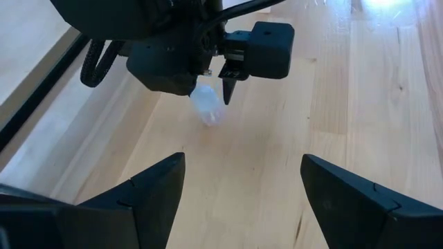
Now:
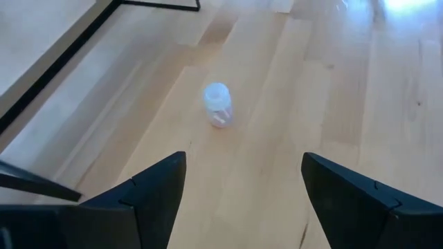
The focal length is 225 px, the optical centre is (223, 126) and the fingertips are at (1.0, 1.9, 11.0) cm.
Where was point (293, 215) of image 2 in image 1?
[287, 212]
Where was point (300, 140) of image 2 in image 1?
[288, 133]
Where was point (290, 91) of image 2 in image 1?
[276, 87]
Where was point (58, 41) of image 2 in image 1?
[42, 61]
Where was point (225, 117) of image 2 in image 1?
[216, 117]
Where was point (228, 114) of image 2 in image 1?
[219, 113]
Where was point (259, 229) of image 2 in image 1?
[255, 228]
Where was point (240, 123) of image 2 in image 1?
[231, 121]
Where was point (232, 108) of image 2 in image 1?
[223, 108]
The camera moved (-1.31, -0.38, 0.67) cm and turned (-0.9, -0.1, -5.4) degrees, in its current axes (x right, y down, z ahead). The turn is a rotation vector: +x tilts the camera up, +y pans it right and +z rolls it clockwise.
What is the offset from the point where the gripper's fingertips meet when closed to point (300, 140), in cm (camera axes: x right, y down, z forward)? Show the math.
In image 1: (288, 133)
Lens distortion: small
Without the rotation = (288, 133) rotated by (0.9, 0.1, 5.4) degrees = (288, 136)
Disparity in x = 288 − 300 = -12 px
Pixels from centre = 288 − 223 = 65 px
Depth = (focal length × move right − pixels from centre × move ahead) / disparity = (225 × (-1.31) − 65 × 0.67) / (-12) = (-294.75 − 43.55) / (-12) = -338.3 / (-12) = 28.2 cm
Right of the camera = (x − centre x) × depth / focal length = (300 − 223) × 28.2 / 225 = 9.7 cm
Down from the camera = (y − centre y) × depth / focal length = (140 − 126) × 28.2 / 225 = 1.8 cm
Offset = (right, down, depth) − fingertips = (9.7, 1.8, 28.2) − (1.0, 1.9, 11.0) = (8.7, -0.1, 17.2) cm
Is that point where the fingertips would close? no
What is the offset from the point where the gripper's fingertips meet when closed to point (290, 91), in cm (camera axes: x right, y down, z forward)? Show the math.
In image 1: (276, 87)
Lens distortion: small
Without the rotation = (276, 87) rotated by (0.9, 0.1, 5.4) degrees = (280, 89)
Disparity in x = 280 − 290 = -10 px
Pixels from centre = 280 − 223 = 57 px
Depth = (focal length × move right − pixels from centre × move ahead) / disparity = (225 × (-1.31) − 57 × 0.67) / (-10) = (-294.75 − 38.19) / (-10) = -332.94 / (-10) = 33.3 cm
Right of the camera = (x − centre x) × depth / focal length = (290 − 223) × 33.3 / 225 = 9.9 cm
Down from the camera = (y − centre y) × depth / focal length = (91 − 126) × 33.3 / 225 = -5.2 cm
Offset = (right, down, depth) − fingertips = (9.9, -5.2, 33.3) − (1.0, 1.9, 11.0) = (8.9, -7.1, 22.3) cm
Is that point where the fingertips would close? no
